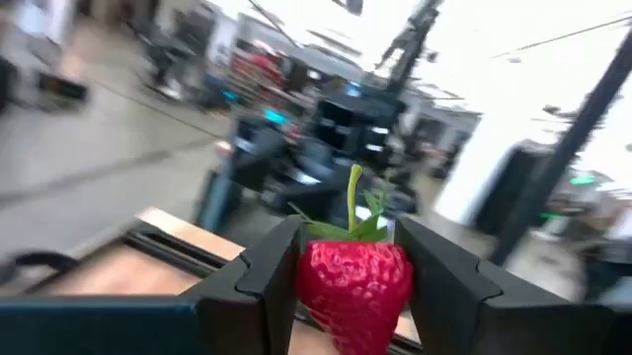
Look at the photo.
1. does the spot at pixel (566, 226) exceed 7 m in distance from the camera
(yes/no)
No
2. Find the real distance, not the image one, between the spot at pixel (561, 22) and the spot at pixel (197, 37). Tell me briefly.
Estimated: 5.19 m.
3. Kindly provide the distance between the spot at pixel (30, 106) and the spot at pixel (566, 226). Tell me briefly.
Roughly 7.29 m in a straight line.
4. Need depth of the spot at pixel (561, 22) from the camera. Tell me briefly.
Estimated at 3.27 m.
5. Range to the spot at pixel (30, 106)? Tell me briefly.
About 3.26 m from the camera.
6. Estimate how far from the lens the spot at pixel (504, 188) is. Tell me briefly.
5.11 m, roughly.
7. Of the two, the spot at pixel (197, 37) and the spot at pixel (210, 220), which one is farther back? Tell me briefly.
The spot at pixel (197, 37), by depth.
